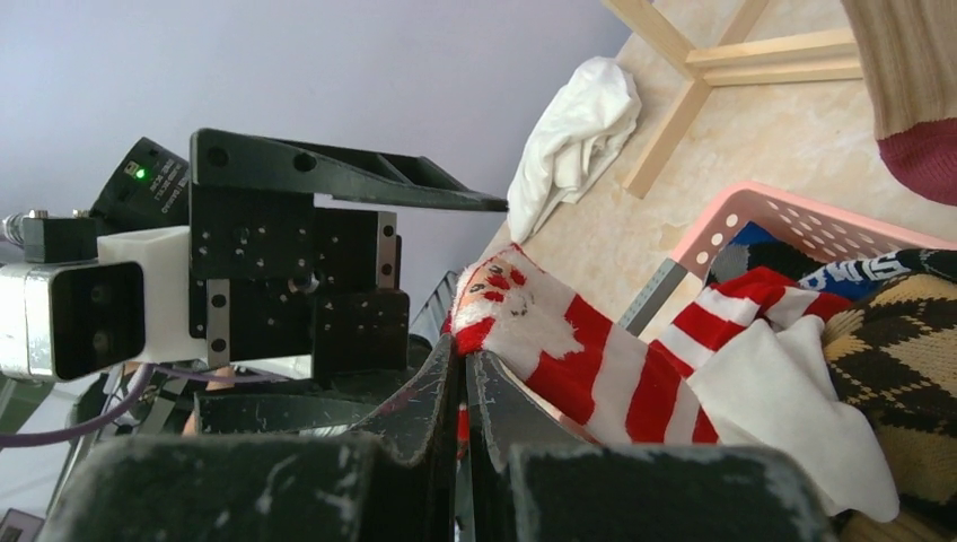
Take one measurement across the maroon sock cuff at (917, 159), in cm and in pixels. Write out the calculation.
Physical span ≈ 3.5 cm
Opposite edges: (917, 124), (917, 192)
Span in the image = 192 − 124 = 68 px
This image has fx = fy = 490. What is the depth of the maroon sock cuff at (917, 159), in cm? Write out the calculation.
Distance = focal length × physical span ÷ span in the image = 490 × 3.5 ÷ 68 = 25.2 cm
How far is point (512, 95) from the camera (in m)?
0.740
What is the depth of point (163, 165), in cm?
25.1
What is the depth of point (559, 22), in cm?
70.8
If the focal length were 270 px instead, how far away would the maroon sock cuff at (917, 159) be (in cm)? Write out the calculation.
Distance = focal length × physical span ÷ span in the image = 270 × 3.5 ÷ 68 = 13.9 cm
